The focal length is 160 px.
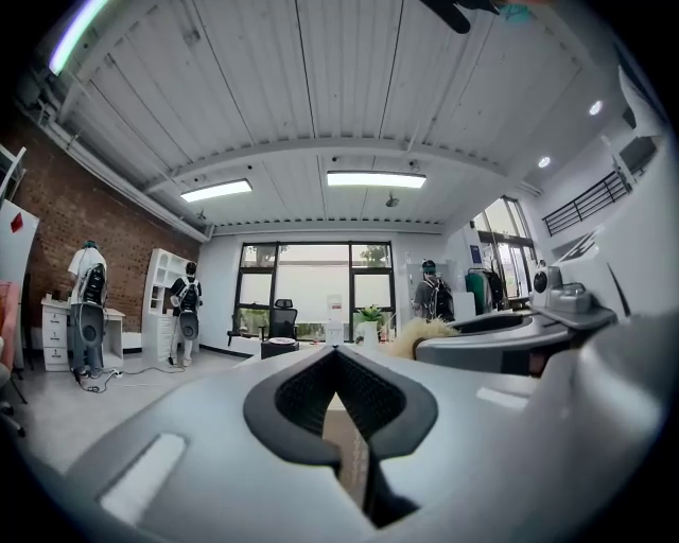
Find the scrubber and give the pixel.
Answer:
(425,334)

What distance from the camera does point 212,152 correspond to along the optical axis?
1537 mm

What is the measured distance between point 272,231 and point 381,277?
2.699 metres

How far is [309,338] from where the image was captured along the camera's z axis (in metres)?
3.208

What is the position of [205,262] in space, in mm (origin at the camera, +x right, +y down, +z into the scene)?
(-3242, -120, 3389)

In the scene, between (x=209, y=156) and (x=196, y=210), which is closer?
(x=209, y=156)

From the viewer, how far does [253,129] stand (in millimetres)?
1367

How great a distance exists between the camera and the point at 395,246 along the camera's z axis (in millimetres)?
3452

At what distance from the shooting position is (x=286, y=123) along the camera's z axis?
53.50 inches

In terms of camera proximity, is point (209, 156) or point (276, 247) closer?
point (209, 156)

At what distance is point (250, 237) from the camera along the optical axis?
11.842 feet

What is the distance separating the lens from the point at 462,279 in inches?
110.06

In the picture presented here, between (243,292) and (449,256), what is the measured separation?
5.026 meters

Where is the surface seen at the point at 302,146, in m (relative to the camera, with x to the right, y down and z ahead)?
(-0.345, -1.355, 1.522)

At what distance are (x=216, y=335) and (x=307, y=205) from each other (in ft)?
11.402

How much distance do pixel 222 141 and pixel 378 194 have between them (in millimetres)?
2479

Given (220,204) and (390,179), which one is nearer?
(390,179)

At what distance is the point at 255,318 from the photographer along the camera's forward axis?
336.4 centimetres
